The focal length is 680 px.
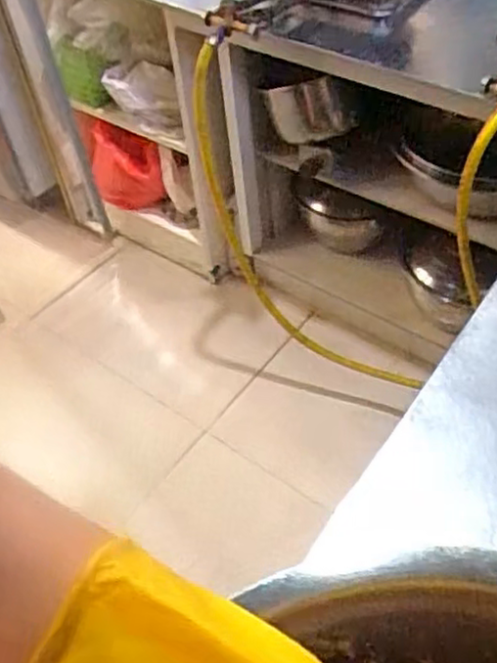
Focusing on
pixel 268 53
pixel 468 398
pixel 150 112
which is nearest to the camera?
pixel 468 398

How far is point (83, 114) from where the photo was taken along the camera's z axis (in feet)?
5.296

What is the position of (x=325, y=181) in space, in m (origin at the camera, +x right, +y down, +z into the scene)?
(0.168, -0.329, 1.466)

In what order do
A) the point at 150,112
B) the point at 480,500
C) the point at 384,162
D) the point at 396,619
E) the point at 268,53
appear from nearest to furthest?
the point at 396,619 → the point at 480,500 → the point at 268,53 → the point at 384,162 → the point at 150,112

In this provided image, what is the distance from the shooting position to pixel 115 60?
57.13 inches

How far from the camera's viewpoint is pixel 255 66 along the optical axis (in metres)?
1.237

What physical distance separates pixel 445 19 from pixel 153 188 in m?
0.818

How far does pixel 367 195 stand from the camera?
1443 mm

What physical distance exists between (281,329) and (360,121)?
1.765ft

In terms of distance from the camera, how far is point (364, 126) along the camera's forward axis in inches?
49.13

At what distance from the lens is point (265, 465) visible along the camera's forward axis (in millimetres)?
1531

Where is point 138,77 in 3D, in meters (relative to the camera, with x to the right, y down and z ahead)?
(-0.236, -0.546, 1.457)

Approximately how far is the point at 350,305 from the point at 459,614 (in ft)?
4.229

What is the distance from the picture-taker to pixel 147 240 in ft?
5.905

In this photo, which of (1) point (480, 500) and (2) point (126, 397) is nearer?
(1) point (480, 500)

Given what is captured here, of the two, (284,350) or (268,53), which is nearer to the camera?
(268,53)

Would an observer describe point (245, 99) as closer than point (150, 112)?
Yes

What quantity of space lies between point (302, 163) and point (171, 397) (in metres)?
0.634

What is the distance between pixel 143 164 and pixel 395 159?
656mm

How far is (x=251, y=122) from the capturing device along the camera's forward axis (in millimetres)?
1402

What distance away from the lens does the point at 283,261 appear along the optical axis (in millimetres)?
1704

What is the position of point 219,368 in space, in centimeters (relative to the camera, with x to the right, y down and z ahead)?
(-6.8, 8.6, 167.6)

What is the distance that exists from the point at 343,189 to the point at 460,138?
398 mm
